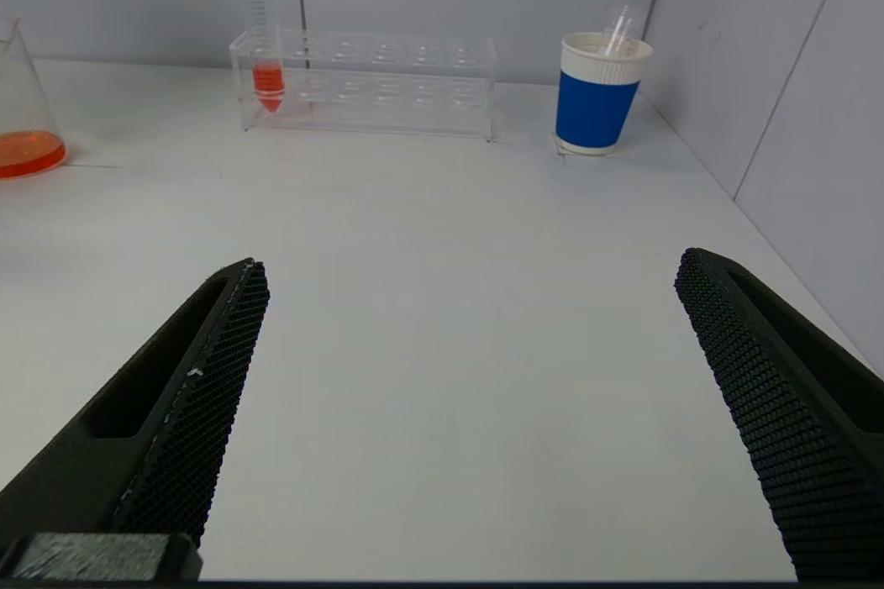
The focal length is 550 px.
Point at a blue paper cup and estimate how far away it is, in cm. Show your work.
Pixel: (599, 79)
Endpoints: (559, 90), (633, 96)
Apparent size = sqrt((633 - 559)^2 + (96 - 90)^2) = 74 px
Real size: about 6.2 cm
Distance = focal length * real size / apparent size = 550 * 6.2 / 74 = 46.1 cm
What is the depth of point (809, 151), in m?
0.365
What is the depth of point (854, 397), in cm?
8.6
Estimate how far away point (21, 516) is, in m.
0.066
